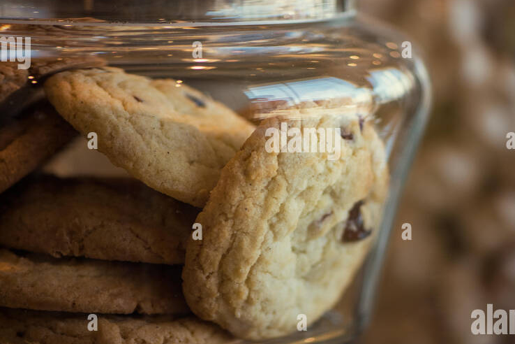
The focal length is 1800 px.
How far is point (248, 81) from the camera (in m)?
0.542
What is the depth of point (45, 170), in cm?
54.7
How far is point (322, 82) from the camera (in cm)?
55.1
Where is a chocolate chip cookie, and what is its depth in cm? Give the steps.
Position in the image: (286, 226)
Endpoints: (218, 324), (363, 119)
Span in the image = sqrt((363 - 218)**2 + (324 - 119)**2) = 251 px
Real span ~ 7.5 cm
Distance = focal length * real span / span in the image = 1800 * 7.5 / 251 = 53.8 cm
